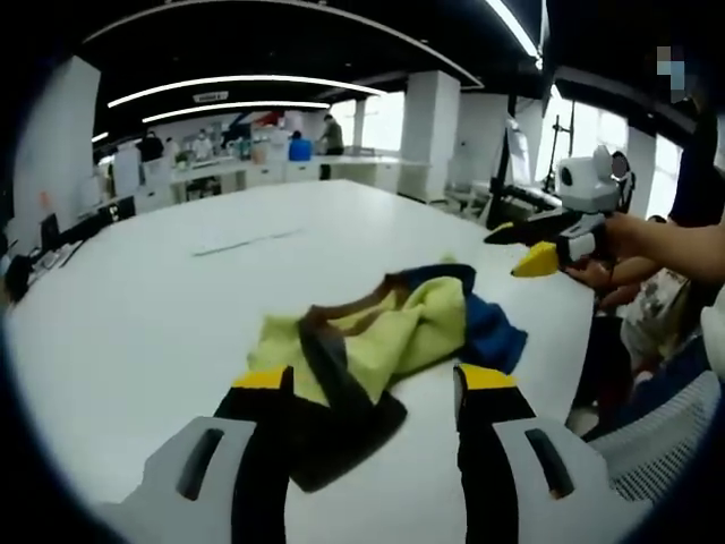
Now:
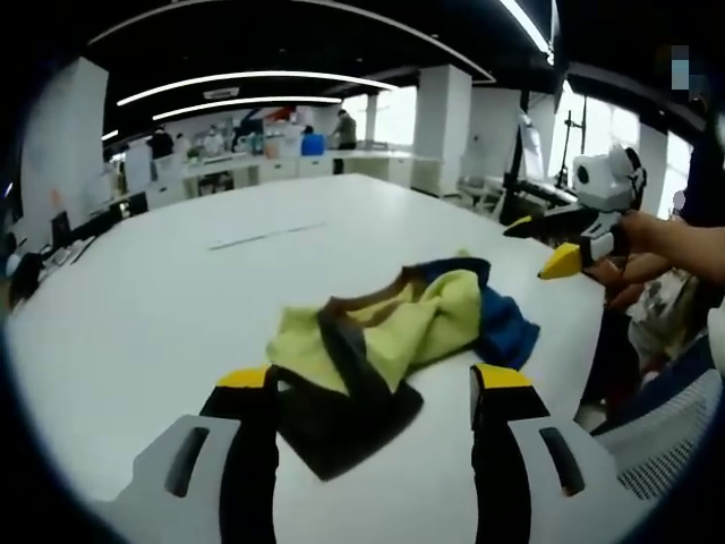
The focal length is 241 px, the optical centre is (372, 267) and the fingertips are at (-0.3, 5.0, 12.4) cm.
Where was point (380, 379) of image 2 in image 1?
[361, 390]
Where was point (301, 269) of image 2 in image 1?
[284, 275]
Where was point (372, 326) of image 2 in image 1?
[353, 335]
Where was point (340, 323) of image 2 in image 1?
[320, 333]
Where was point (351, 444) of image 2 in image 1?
[334, 456]
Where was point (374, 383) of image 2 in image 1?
[355, 394]
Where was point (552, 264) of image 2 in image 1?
[525, 262]
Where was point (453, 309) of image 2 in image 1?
[437, 317]
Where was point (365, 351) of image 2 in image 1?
[346, 362]
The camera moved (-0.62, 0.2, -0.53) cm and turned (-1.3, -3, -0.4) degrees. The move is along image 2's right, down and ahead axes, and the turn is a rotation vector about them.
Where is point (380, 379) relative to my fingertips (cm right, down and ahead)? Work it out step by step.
Same point in image 1: (361, 390)
Lens distortion: small
Without the rotation = (361, 390) rotated by (1.3, 3, 0.4) degrees = (373, 383)
Shift in x = 373 - 380 = -7 px, too small to triangulate
Depth: about 17.8 cm
Right of the camera: about 0.7 cm
Down from the camera: about 8.9 cm
From the fingertips = (right, down, depth) - fingertips = (0.7, 8.9, 17.8) - (-0.3, 5.0, 12.4) = (1.0, 3.9, 5.4) cm
Would the fingertips close on that exact spot? no
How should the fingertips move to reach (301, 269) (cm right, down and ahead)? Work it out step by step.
Same point in image 1: (284, 275)
Lens distortion: small
Without the rotation = (284, 275) rotated by (1.3, 3, 0.4) degrees = (298, 269)
Shift in x = 298 - 301 = -3 px, too small to triangulate
Depth: about 36.4 cm
Right of the camera: about -10.9 cm
Down from the camera: about 0.2 cm
From the fingertips = (right, down, depth) - fingertips = (-10.9, 0.2, 36.4) - (-0.3, 5.0, 12.4) = (-10.6, -4.8, 24.0) cm
Would the fingertips close on that exact spot? no
